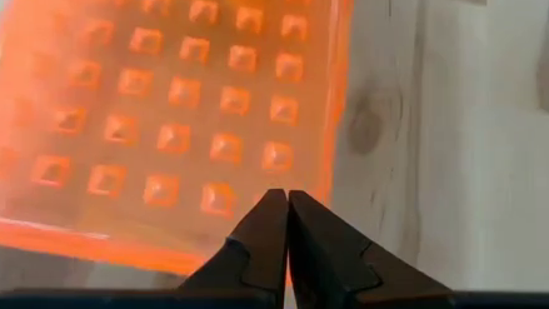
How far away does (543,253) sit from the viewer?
0.679ft

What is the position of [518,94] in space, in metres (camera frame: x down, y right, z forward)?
(-0.034, 0.139, 0.235)

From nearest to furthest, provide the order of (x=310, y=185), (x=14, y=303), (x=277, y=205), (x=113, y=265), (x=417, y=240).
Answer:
(x=14, y=303) → (x=277, y=205) → (x=310, y=185) → (x=113, y=265) → (x=417, y=240)

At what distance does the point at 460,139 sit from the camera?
219 millimetres

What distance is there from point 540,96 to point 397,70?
3.42 inches

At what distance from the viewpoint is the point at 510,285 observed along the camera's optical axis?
0.20 m

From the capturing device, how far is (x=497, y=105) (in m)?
0.23

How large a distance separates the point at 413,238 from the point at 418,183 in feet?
0.09

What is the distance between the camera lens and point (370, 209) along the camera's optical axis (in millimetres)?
199

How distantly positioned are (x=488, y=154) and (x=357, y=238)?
17.4cm

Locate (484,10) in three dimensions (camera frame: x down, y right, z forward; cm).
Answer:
(-8.9, 12.9, 25.1)

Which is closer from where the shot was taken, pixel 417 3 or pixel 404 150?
pixel 404 150

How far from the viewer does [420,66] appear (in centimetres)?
23.0

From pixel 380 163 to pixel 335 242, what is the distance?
13.9 centimetres

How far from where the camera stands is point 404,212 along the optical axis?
201 mm

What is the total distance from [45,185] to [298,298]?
87 millimetres

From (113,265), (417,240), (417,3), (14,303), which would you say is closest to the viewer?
(14,303)

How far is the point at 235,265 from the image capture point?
2.57 inches

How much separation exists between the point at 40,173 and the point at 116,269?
0.07m

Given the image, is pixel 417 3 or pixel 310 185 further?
pixel 417 3

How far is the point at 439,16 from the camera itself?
0.800 feet

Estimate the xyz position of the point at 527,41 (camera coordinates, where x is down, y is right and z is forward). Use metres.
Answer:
(-0.068, 0.153, 0.248)

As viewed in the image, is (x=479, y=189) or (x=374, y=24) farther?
(x=374, y=24)
